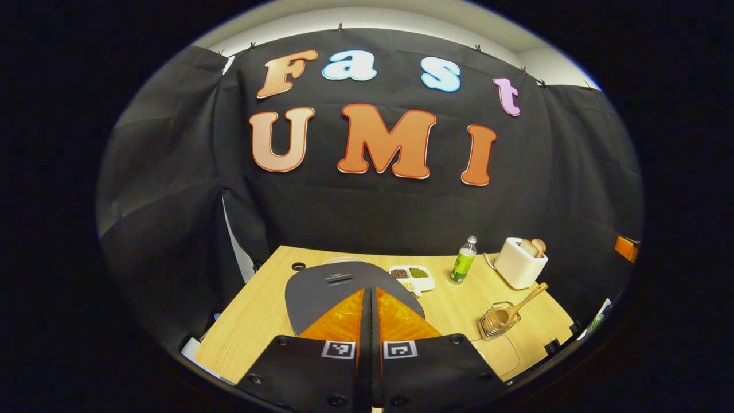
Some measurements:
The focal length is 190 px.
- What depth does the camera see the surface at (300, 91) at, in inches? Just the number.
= 23.1
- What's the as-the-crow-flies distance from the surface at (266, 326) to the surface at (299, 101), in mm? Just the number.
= 907
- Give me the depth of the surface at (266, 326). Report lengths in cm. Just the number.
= 33.9
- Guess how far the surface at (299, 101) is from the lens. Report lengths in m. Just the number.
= 0.602
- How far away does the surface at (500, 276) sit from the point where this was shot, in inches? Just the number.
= 23.0
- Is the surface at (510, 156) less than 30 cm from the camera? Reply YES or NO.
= NO
